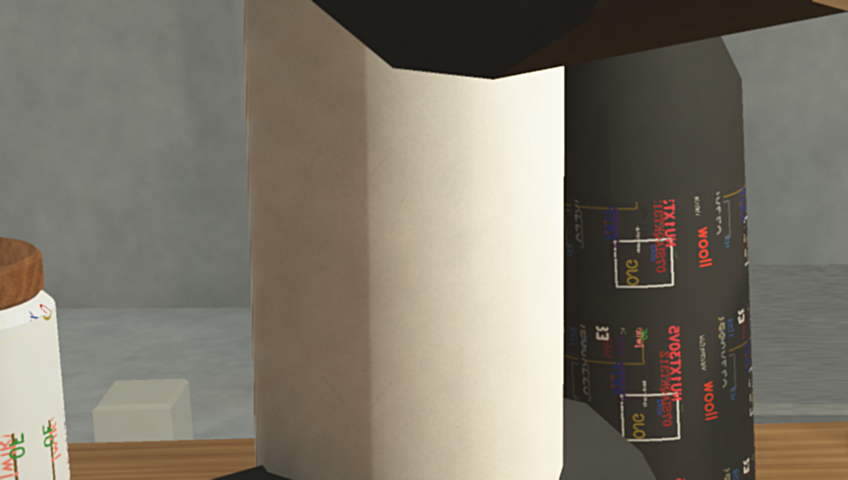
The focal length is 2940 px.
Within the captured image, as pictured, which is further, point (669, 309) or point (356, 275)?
point (669, 309)

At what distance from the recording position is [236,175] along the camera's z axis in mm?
4258

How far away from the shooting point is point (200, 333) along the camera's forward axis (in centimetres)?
416.0

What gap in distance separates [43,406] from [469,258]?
1.135 ft

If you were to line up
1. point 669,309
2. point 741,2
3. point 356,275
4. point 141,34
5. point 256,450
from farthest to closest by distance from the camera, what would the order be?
point 141,34, point 669,309, point 256,450, point 356,275, point 741,2

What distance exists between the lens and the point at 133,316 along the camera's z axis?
4285 mm

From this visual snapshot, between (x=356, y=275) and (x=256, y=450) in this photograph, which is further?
(x=256, y=450)

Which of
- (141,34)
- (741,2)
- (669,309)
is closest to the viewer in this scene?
(741,2)

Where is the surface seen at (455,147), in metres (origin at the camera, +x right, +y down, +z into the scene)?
(0.008, -0.022, 0.701)

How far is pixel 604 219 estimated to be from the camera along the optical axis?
104.9 centimetres

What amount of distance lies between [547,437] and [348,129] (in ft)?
0.326

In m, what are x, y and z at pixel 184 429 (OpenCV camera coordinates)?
(-0.217, 0.172, 2.659)

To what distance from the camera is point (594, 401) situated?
1067 mm

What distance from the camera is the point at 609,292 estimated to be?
3.459ft

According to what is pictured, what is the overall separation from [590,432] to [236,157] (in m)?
3.493

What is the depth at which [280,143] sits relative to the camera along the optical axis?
2.342 feet

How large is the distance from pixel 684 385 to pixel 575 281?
5.4 cm

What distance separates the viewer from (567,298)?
1.067 metres

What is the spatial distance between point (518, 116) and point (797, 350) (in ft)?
4.576

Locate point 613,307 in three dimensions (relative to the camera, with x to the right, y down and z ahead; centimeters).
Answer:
(6.8, 2.4, 105.5)

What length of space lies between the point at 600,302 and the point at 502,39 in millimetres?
640

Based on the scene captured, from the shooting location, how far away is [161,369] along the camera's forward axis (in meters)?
3.973
